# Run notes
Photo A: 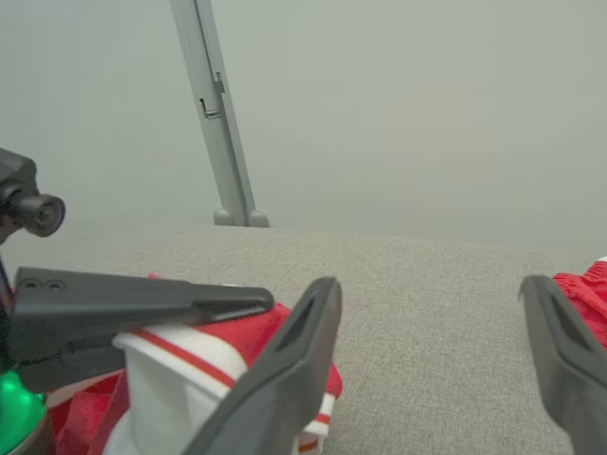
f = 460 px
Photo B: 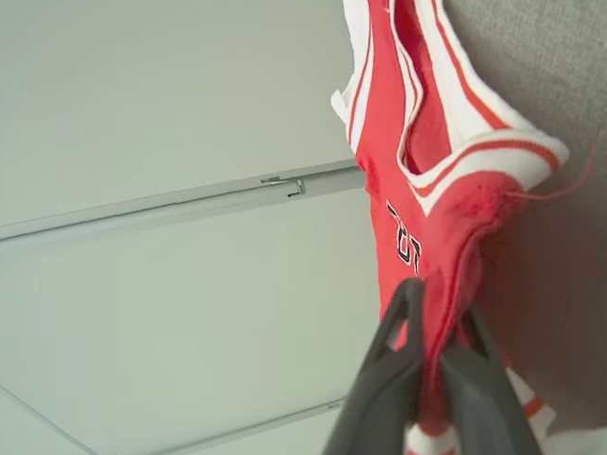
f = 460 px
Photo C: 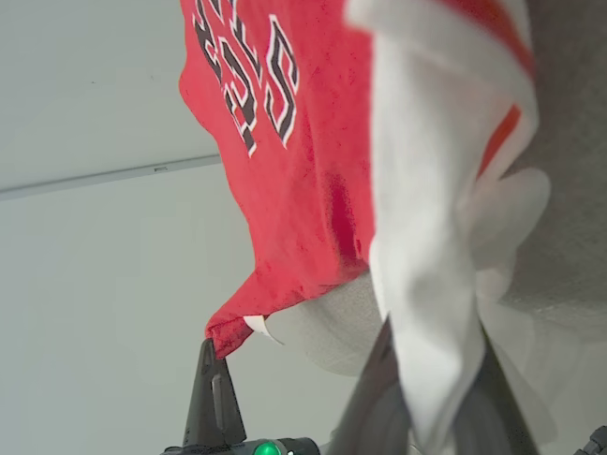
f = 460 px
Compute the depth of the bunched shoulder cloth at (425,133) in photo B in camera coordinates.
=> Roughly 19.4 cm
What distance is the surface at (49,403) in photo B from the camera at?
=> Roughly 101.0 cm
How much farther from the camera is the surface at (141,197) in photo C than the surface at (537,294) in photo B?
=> 106.4 cm
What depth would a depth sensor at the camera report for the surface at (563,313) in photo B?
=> Roughly 15.9 cm
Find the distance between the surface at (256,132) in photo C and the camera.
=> Roughly 23.6 cm
